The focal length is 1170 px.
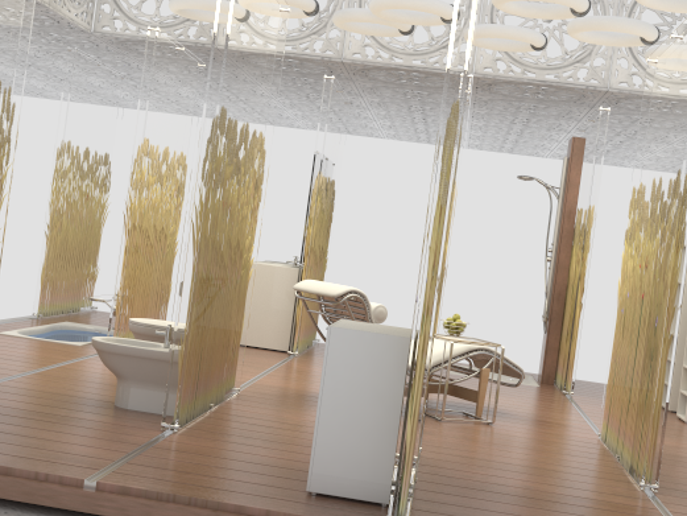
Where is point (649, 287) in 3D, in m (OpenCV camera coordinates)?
(1.75, 0.16, 6.78)

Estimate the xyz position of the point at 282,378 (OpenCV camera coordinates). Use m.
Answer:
(-0.47, 0.92, 9.02)

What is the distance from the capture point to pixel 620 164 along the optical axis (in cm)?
1755

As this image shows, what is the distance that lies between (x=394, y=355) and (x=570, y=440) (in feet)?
10.5

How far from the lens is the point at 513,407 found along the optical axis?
30.2 ft

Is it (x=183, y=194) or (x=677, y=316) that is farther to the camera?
(x=183, y=194)

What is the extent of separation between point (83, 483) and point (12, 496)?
0.96ft

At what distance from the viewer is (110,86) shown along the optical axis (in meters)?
12.2

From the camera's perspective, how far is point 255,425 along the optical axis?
663cm

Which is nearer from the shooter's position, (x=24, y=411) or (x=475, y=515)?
(x=475, y=515)

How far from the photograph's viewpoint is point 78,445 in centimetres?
539

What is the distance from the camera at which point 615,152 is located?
1599cm

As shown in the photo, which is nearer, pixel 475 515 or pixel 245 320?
pixel 475 515

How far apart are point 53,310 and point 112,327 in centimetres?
229

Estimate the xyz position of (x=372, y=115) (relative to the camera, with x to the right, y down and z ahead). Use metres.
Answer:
(0.37, -1.86, 15.23)

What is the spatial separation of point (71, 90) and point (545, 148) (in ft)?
25.7

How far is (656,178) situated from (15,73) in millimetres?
3779

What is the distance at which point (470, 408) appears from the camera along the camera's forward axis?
8.75 m

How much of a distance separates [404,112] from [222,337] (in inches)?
316

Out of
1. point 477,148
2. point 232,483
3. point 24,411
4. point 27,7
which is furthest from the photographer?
point 477,148

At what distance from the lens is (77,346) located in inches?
364

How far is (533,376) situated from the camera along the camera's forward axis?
1201 centimetres

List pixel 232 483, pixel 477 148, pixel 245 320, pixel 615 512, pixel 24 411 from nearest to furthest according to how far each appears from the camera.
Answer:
1. pixel 232 483
2. pixel 615 512
3. pixel 24 411
4. pixel 245 320
5. pixel 477 148
